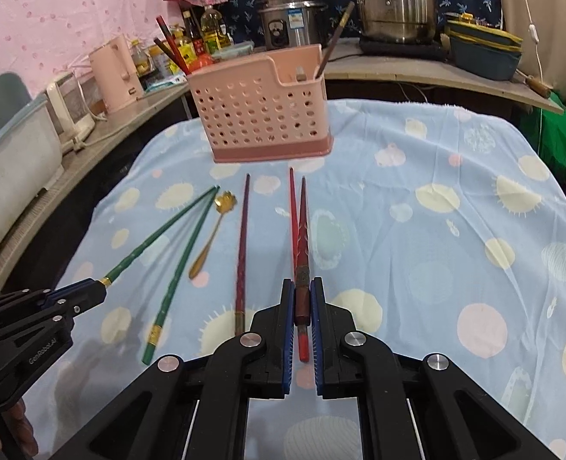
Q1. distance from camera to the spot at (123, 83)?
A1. I'd estimate 64.7 centimetres.

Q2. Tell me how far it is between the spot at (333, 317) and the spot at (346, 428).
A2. Straight line: 10.9 centimetres.

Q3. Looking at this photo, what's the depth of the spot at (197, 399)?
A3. Around 6.7 centimetres.

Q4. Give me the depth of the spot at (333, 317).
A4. The camera is 9.3 centimetres from the spot at (333, 317).

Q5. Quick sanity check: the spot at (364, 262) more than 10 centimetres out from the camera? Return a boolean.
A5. True

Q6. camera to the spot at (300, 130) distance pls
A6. Its depth is about 33.1 centimetres.

